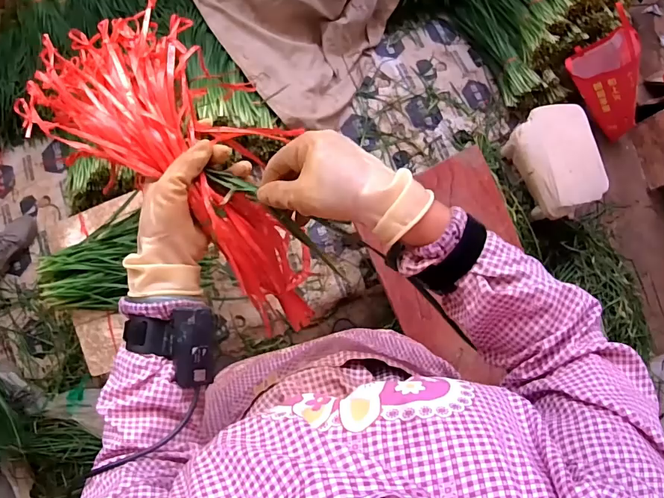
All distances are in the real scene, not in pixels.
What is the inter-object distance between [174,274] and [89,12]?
1.268 metres

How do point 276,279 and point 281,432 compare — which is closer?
point 281,432

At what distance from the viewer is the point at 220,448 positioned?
0.272 meters

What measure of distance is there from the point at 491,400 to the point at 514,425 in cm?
2.6

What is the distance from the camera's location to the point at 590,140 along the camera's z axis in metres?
1.265

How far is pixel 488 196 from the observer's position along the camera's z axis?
1107mm

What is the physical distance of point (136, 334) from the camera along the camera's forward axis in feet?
1.243

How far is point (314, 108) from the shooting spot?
132.8cm

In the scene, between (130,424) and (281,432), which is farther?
(130,424)

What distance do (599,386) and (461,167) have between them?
885mm

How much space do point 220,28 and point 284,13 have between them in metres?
0.209

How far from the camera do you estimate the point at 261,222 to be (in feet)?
1.418

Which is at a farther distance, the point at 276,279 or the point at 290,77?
the point at 290,77

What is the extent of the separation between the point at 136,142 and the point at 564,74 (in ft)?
5.258

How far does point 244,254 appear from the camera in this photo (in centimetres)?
42.1

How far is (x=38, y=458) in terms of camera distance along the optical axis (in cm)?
107.7

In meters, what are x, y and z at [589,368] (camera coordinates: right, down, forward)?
(0.205, 0.087, 0.308)

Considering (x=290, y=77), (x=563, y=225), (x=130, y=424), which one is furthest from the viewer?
(x=563, y=225)

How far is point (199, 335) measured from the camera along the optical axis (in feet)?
1.195

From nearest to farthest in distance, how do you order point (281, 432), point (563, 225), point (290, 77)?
point (281, 432)
point (290, 77)
point (563, 225)

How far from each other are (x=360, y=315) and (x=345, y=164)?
3.572ft

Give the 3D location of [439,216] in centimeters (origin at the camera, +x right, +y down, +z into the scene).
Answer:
(8.7, -2.5, 35.9)

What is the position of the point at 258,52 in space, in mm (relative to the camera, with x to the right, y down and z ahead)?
(-202, -604, 1311)
